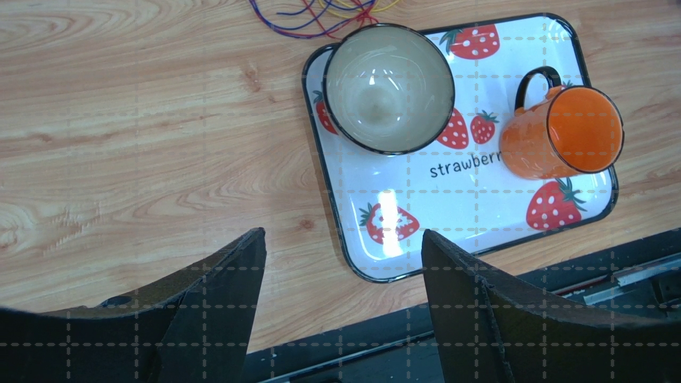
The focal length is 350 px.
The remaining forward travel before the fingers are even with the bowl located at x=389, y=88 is ten inches.
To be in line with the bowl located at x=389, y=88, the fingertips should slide two inches right.
